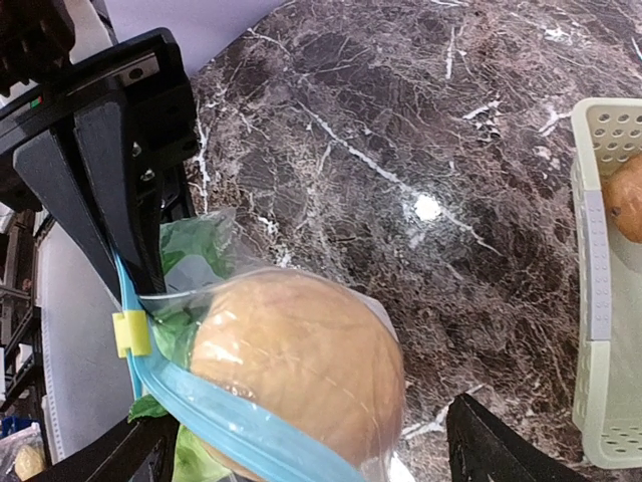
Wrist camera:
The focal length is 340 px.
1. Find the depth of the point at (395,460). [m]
0.220 m.
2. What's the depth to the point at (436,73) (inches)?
12.1 in or so.
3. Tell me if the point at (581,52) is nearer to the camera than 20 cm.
No.
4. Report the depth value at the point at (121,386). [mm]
I'd estimate 381 mm.
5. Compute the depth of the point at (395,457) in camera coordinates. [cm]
About 22.0 cm.
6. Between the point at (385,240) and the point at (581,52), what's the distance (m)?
Best guess: 0.288 m.
